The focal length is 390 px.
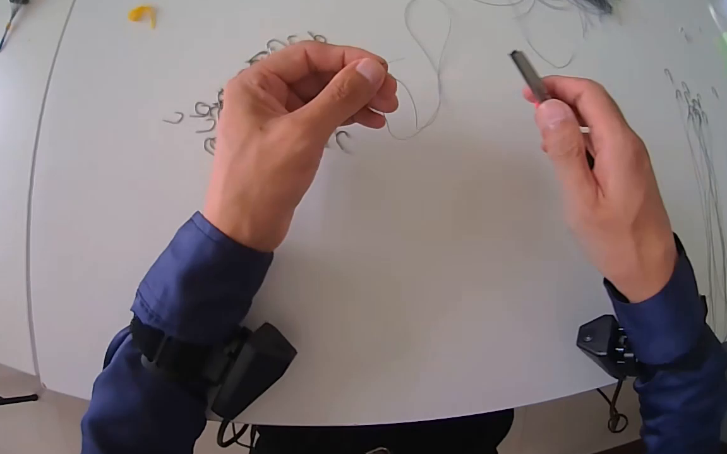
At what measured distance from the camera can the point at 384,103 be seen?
22.3cm

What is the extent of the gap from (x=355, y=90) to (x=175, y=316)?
0.153 meters

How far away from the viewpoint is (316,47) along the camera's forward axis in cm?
19.7

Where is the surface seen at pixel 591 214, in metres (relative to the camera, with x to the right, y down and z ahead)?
(0.120, -0.006, 0.179)

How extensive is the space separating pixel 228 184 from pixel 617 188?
0.199 meters

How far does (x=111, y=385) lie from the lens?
0.186 metres

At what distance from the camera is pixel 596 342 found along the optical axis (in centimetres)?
23.7

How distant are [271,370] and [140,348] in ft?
0.265

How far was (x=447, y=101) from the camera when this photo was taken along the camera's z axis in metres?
0.285

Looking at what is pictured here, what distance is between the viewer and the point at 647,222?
0.167 metres

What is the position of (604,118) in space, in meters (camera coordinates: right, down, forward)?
(0.131, -0.058, 0.175)

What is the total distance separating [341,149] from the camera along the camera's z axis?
27.5 cm

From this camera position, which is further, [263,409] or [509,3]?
[509,3]

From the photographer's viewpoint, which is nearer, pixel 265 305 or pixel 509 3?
pixel 265 305

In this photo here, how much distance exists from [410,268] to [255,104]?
0.154m

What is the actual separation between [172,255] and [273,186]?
0.071 m

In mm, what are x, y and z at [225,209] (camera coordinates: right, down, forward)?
(-69, -9, 184)

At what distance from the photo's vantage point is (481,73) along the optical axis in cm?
29.0

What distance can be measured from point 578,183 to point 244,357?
0.211 meters

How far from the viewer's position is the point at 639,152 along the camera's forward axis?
0.562 ft
